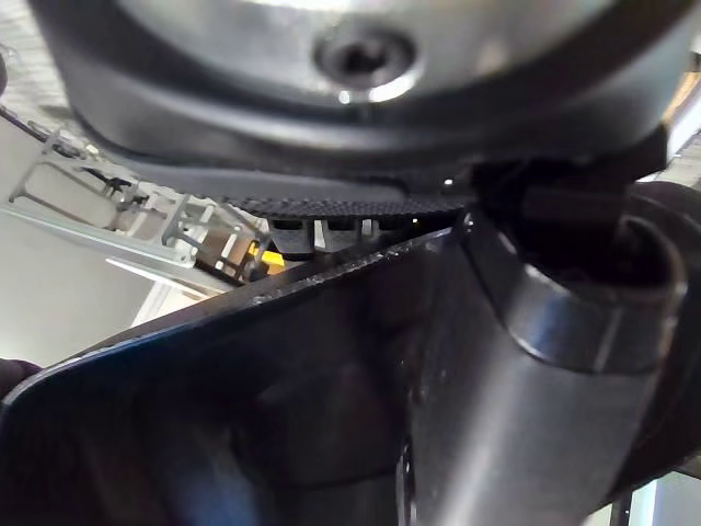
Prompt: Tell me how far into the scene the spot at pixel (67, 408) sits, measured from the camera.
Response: Roughly 10.2 centimeters from the viewpoint.

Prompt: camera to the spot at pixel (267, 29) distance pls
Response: The camera is 4.0 centimeters from the spot at pixel (267, 29).

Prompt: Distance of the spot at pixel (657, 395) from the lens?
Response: The spot at pixel (657, 395) sits about 13.9 centimeters away.

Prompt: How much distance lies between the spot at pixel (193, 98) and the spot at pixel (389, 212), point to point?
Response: Around 3.9 centimeters.

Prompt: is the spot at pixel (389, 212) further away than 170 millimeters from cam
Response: Nope.

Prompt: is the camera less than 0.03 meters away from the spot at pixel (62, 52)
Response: Nope.

